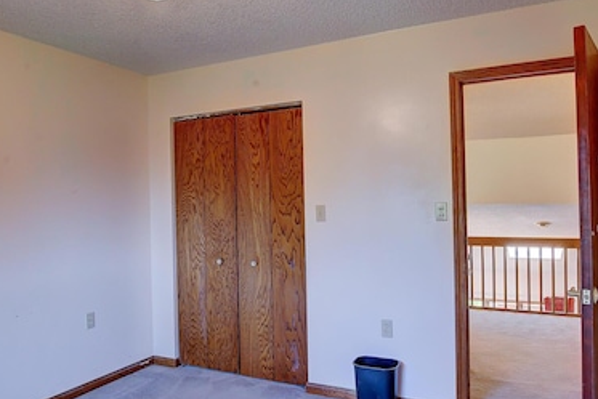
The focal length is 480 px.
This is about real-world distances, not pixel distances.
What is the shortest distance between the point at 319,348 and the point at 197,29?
2.27m

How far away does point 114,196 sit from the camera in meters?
3.70

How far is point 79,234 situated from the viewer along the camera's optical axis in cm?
339

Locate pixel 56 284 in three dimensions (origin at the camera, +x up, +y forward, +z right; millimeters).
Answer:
(-577, 3215, -1646)

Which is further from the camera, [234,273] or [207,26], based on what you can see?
[234,273]

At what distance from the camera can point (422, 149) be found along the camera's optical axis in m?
3.07

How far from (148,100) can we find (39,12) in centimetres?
145

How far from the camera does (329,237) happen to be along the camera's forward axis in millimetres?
3361

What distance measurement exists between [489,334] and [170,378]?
10.2 ft

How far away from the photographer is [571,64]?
9.00ft

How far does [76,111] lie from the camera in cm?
341

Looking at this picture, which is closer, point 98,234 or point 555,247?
point 98,234

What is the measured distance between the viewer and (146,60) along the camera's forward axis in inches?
142

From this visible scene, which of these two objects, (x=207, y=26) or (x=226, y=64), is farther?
(x=226, y=64)

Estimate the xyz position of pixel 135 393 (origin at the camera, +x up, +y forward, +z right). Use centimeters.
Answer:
(-137, 335, -116)

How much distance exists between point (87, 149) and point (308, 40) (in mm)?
1767

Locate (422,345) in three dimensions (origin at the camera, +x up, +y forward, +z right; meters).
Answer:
(-0.92, 3.06, 0.78)

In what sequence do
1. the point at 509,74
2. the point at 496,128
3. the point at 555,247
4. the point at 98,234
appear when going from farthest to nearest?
the point at 496,128, the point at 555,247, the point at 98,234, the point at 509,74

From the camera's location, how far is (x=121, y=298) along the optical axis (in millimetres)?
3732

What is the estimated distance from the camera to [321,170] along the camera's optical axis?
11.1 ft

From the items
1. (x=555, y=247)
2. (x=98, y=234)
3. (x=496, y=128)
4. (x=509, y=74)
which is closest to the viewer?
(x=509, y=74)

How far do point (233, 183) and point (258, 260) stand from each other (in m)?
0.62

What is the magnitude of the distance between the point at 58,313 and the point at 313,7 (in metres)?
2.57
